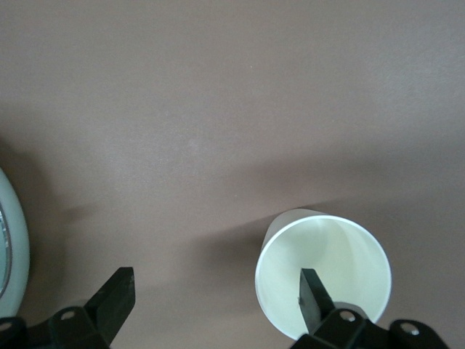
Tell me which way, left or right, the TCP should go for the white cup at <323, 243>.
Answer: Right.
